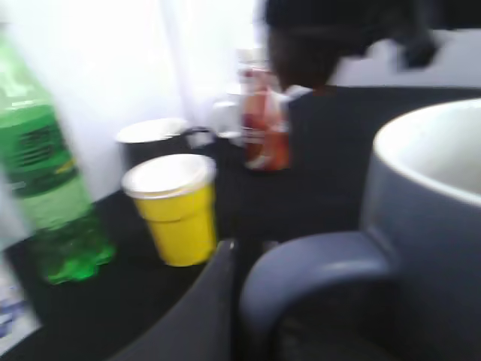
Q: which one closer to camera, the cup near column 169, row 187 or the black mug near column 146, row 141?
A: cup
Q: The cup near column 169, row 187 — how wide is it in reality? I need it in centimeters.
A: 6.4
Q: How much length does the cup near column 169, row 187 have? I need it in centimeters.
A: 10.1
